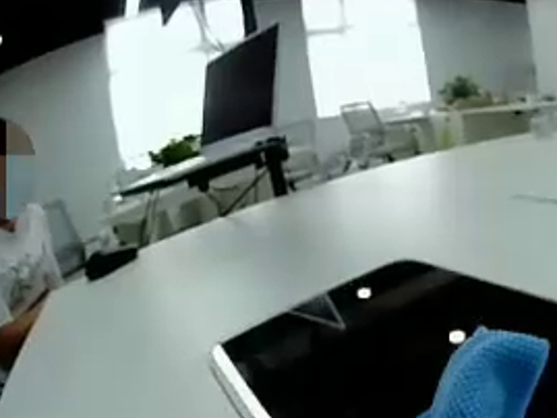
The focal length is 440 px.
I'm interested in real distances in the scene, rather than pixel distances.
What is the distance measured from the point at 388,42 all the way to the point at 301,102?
1428mm

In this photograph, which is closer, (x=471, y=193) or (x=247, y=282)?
(x=247, y=282)

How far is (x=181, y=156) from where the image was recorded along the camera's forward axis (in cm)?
291.3

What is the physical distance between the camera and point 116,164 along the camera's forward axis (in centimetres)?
444.0

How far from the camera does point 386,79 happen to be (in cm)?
530.1

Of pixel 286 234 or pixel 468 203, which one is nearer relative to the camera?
pixel 468 203

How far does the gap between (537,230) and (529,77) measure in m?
6.91

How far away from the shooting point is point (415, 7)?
5.36m

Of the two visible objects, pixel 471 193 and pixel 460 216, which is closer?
pixel 460 216

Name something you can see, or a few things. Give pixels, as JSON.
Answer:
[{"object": "mirror", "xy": [458, 377]}]

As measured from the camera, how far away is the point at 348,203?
2.003ft

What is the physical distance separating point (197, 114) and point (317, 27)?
1750 mm

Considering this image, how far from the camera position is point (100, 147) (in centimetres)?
437.1

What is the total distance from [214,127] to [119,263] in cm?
50.0

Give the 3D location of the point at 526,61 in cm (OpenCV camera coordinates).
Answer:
(362.5, -252.7, 585.1)

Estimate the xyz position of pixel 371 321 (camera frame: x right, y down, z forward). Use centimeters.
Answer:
(5.3, 6.5, 24.1)

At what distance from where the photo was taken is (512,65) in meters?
5.78

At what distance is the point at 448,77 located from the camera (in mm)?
5516
